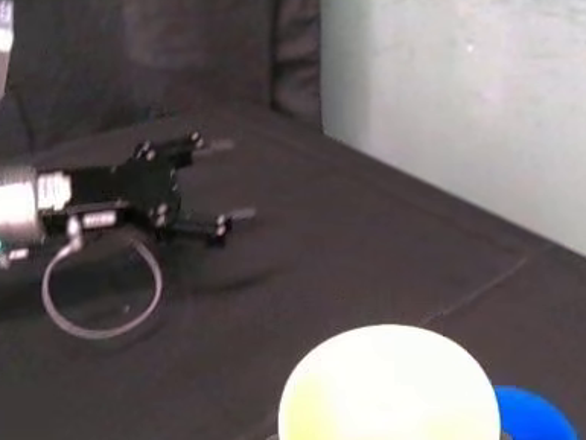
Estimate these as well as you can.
Tell me how far into the scene point (566,124) sits, measured from the camera. Report lengths in cm. Answer: 79.9
i need the depth for the blue cup at pixel (539,436)
Report lengths in cm. Answer: 27.7
What's the depth to point (19,119), in cm? Answer: 80.8
What distance separates point (449,82) from the camera, in cm? Answer: 96.7
Could you estimate how far point (271,280) is from the camera, in cm? Answer: 53.2
